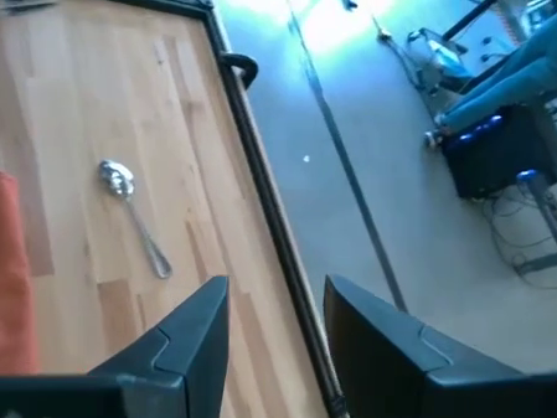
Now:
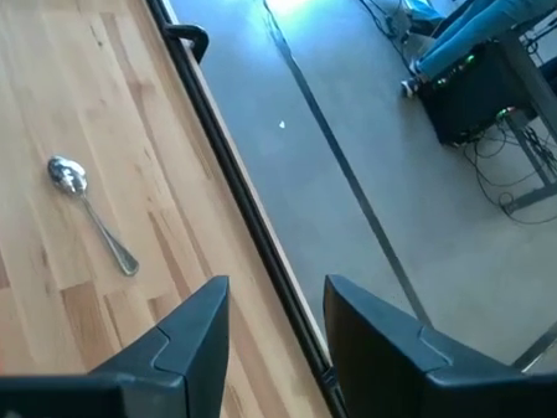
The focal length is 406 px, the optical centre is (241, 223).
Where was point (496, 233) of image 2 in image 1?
[507, 293]
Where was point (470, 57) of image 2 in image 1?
[496, 117]
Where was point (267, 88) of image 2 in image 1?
[296, 122]
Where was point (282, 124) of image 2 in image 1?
[306, 158]
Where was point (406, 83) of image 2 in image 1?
[430, 134]
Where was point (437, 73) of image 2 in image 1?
[462, 129]
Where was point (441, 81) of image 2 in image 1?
[464, 136]
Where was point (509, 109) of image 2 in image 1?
[530, 172]
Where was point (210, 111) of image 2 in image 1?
[252, 136]
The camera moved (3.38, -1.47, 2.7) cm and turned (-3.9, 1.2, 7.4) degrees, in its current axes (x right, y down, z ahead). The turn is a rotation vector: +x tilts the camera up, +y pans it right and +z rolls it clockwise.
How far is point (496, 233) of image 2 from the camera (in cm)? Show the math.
In image 1: (507, 293)
Lens distortion: small
Without the rotation = (507, 293) rotated by (3.9, -1.2, -7.4) degrees = (498, 231)
Disparity in x = 498 - 496 = 2 px, too small to triangulate
Depth by eye: about 257.3 cm
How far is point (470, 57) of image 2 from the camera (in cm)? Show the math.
In image 1: (496, 117)
Lens distortion: small
Without the rotation = (496, 117) rotated by (3.9, -1.2, -7.4) degrees = (472, 56)
Disparity in x = 472 - 470 = 2 px, too small to triangulate
Depth by eye: about 258.8 cm
